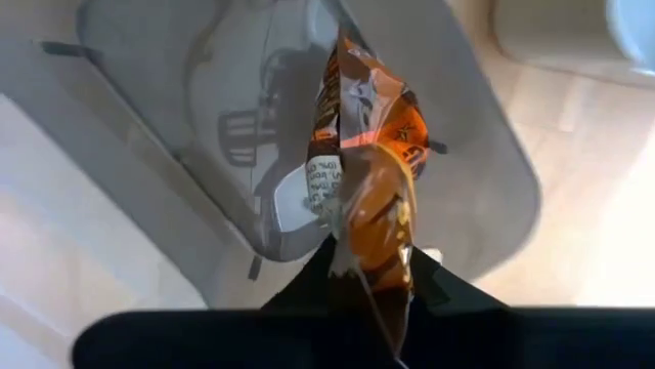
The distance from the camera to point <450, 101> comes out to 7.5 inches.
In the comparison between the orange-brown sachet at <365, 163> and point <434, 147>, the closer to the camera is the orange-brown sachet at <365, 163>.
The Euclidean distance from the orange-brown sachet at <365, 163> to point <450, 101> measures 5.5 inches.
The estimated depth of point <133, 300> from the camera is 8.3 inches.
Relative to the camera, point <67, 158> sits at a depth of 7.2 inches.
Of point <628, 201> and point <616, 40>, the one sitting further away is point <628, 201>.
Looking through the camera, point <500, 172> is about 8.0 inches away.
The straight-line distance between point <500, 172> and point <434, 147> is 1.8 inches.
